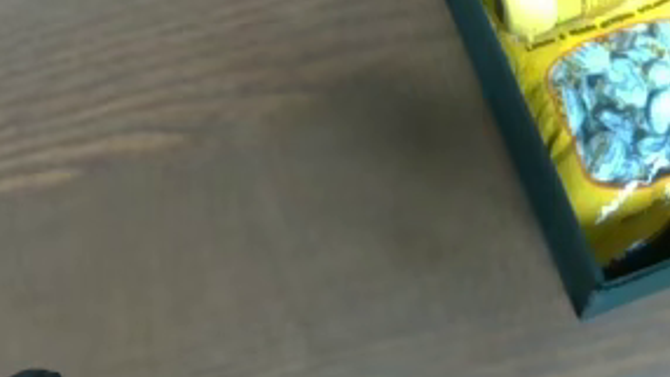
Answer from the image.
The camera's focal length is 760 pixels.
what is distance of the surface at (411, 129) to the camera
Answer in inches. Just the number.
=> 15.0
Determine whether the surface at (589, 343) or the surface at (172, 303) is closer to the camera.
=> surface at (589, 343)
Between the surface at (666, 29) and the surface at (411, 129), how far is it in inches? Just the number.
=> 5.1
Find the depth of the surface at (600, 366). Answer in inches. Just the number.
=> 13.0
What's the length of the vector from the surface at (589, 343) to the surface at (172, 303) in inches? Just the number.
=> 7.9
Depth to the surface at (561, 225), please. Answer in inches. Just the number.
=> 11.6
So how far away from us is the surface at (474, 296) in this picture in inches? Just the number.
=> 13.9
